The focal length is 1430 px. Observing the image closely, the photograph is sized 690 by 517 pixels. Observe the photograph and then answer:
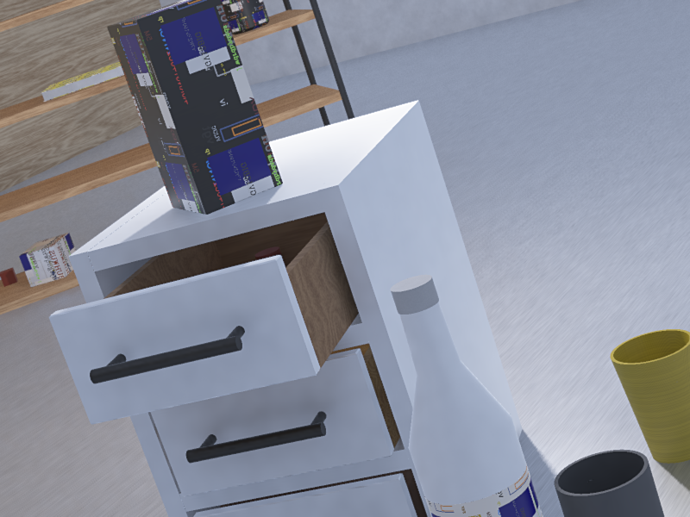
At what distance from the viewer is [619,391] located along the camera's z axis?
1.485 m

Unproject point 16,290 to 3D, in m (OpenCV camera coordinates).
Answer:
(-0.685, 0.068, 2.995)

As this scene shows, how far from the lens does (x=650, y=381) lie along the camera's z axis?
1.258 meters

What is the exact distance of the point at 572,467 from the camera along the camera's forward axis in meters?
1.079

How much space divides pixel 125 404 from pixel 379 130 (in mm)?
361

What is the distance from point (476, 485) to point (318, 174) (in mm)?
321

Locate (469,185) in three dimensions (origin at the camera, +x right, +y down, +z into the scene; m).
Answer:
(0.230, -0.134, 2.644)

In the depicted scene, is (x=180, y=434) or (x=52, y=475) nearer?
(x=180, y=434)

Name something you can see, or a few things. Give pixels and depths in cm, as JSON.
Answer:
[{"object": "cup", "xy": [658, 389], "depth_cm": 126.0}]

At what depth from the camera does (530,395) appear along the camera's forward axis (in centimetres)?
155.3

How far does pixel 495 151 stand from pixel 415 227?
1.619 metres

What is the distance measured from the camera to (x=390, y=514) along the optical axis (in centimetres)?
117.6

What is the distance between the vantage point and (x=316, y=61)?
5.433 m

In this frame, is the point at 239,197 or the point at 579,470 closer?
the point at 579,470

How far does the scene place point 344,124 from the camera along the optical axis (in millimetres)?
1399

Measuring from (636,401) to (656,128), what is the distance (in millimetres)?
1400

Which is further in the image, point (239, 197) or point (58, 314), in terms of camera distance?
point (239, 197)

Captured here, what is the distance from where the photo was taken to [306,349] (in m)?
1.042
